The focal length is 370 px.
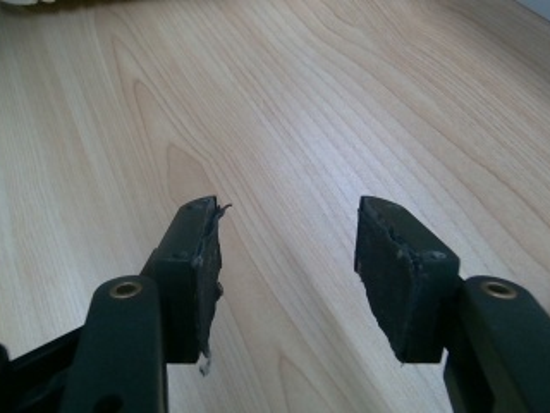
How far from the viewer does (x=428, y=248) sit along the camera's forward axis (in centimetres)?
7.6

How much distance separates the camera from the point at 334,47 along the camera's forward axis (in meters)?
0.22

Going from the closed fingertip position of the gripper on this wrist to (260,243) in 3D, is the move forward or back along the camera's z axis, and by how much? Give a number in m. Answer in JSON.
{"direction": "forward", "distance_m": 0.068}

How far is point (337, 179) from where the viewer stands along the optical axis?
0.615ft

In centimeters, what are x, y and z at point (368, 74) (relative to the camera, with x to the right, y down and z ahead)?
(5.2, -7.3, 20.9)

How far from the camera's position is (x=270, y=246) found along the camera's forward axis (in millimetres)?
179

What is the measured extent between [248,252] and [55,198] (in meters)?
0.12

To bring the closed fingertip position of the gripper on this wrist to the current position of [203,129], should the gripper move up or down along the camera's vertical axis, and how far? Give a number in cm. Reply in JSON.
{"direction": "up", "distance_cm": 5.0}

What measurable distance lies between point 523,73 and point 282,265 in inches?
6.18

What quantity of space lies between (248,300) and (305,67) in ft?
0.44

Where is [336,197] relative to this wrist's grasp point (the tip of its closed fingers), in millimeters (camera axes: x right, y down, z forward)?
(26, -11, 71)

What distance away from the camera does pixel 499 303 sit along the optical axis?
0.07 meters

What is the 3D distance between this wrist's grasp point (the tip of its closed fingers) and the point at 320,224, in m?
0.07

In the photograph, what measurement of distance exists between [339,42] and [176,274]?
0.19 metres

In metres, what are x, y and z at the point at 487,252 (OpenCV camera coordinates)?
(0.091, 0.020, 0.164)

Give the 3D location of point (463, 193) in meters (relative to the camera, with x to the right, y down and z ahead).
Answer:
(0.086, -0.006, 0.175)

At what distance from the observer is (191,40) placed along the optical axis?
241 mm

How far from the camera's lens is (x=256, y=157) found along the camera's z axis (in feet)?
0.66

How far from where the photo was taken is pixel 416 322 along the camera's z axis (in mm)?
76

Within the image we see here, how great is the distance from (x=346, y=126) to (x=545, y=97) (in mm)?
96

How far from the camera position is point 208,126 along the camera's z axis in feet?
0.70

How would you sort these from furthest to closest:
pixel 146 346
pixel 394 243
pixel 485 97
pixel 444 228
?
pixel 485 97, pixel 444 228, pixel 394 243, pixel 146 346

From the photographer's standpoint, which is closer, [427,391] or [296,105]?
[427,391]

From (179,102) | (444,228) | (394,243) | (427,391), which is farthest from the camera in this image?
(179,102)

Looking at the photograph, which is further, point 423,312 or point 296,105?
point 296,105

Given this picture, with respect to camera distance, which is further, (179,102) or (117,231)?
(179,102)

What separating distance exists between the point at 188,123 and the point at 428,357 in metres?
0.18
